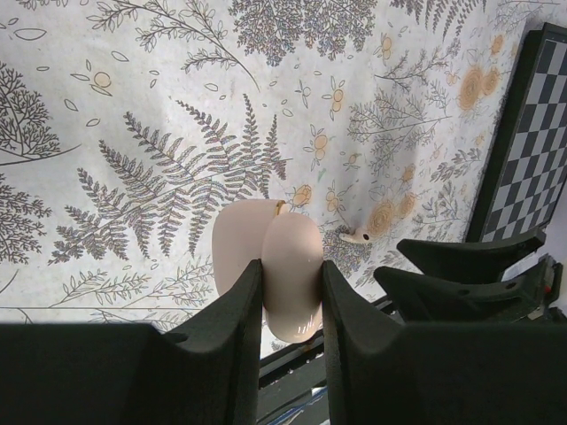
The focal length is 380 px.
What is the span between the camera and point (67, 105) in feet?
0.607

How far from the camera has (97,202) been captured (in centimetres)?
20.9

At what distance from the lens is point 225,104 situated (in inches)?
9.21

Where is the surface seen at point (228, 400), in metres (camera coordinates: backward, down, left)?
(-0.064, 0.032, 0.009)

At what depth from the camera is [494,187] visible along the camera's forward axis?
0.483 m

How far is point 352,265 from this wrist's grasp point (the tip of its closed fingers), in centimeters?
24.2

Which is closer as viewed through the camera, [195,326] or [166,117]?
[195,326]

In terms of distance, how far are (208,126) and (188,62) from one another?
1.47 inches

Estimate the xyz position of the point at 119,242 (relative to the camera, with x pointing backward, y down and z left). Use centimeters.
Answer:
(-22.5, 1.7, 9.5)

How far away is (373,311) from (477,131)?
0.421 metres

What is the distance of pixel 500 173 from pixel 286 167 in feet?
1.105

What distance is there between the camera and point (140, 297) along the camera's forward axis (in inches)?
9.75

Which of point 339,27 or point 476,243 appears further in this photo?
point 476,243

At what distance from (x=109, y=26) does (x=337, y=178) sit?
0.196 m

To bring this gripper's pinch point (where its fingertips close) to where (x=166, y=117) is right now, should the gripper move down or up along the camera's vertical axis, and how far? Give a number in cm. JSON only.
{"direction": "up", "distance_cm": 7.3}

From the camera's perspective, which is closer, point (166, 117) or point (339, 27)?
point (166, 117)

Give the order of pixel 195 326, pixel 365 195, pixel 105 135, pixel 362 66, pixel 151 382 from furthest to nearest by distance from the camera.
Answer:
pixel 365 195
pixel 362 66
pixel 105 135
pixel 195 326
pixel 151 382

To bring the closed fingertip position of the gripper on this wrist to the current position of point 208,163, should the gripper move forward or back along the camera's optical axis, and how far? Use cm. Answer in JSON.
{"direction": "forward", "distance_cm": 9.2}

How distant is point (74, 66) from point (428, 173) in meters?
0.339

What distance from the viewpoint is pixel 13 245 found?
0.634 feet

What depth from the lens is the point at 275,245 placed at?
13.5cm

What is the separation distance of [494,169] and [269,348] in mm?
363

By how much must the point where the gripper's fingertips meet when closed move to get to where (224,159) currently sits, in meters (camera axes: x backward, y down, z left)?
(-0.098, -0.054, 0.042)

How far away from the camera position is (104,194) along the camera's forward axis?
0.210 meters

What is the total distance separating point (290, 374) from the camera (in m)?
0.384

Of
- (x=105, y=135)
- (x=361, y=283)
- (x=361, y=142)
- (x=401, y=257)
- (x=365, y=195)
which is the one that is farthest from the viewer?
(x=401, y=257)

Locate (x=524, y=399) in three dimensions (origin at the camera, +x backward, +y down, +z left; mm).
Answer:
(-29, 15, -19)
